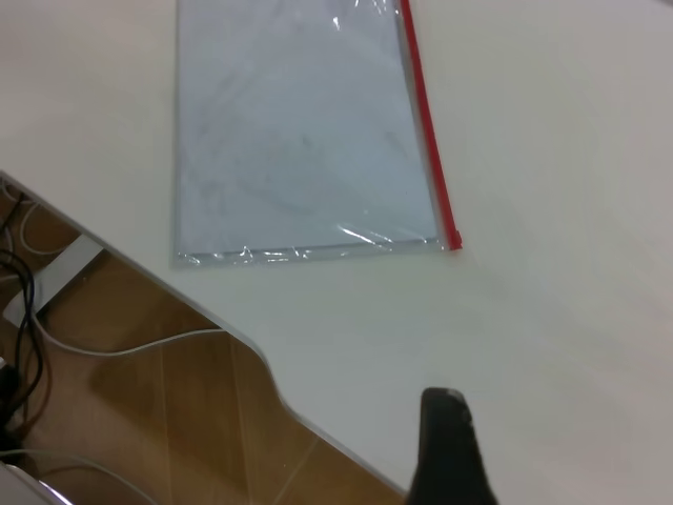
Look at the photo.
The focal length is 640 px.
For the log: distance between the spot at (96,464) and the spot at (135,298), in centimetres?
36.1cm
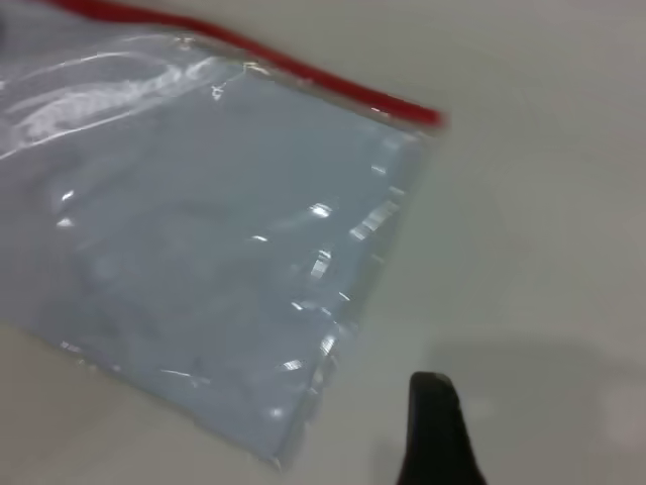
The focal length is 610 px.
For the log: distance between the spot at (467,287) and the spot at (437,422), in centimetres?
27.7cm
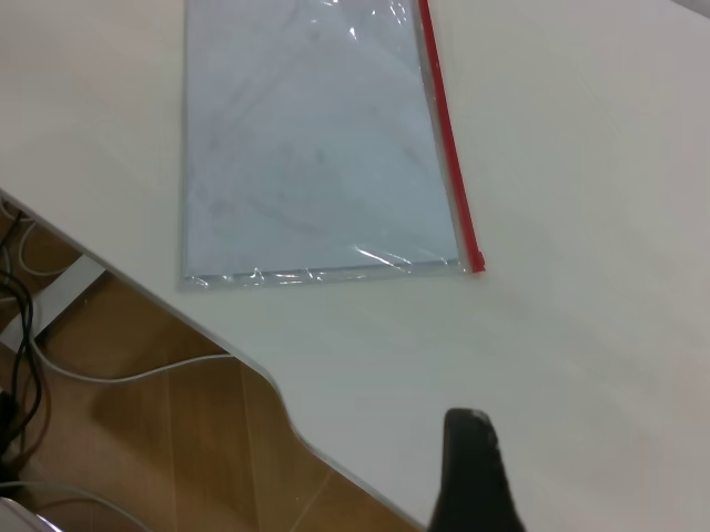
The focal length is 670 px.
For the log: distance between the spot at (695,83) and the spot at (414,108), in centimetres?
26.9cm
